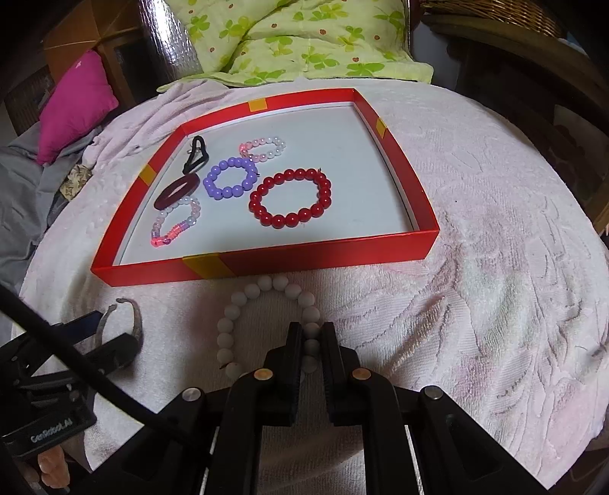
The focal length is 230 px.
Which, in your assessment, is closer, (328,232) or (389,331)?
(389,331)

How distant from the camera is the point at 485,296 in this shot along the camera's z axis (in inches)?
4.75

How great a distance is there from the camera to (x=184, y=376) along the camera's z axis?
0.389 feet

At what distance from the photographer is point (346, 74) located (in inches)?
16.04

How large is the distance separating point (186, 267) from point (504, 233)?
0.819 feet

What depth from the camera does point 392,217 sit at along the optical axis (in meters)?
0.16

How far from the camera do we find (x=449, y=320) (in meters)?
0.11

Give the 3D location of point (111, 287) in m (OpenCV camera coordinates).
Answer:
(-0.188, 0.019, 0.163)

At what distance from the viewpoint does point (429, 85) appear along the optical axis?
0.38 metres

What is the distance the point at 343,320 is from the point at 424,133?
26.0cm

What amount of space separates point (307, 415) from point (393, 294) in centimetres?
8.3

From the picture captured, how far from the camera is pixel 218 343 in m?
0.12

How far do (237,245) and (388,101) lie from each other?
342 mm

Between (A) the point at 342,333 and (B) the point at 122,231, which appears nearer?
(A) the point at 342,333

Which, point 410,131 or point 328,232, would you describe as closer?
point 328,232

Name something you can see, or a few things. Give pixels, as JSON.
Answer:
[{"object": "red bead bracelet", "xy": [290, 198]}, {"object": "magenta cushion", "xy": [74, 102]}]

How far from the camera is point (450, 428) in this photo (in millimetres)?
50

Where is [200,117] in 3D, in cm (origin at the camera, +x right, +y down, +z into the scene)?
(-16.1, -22.5, 26.8)
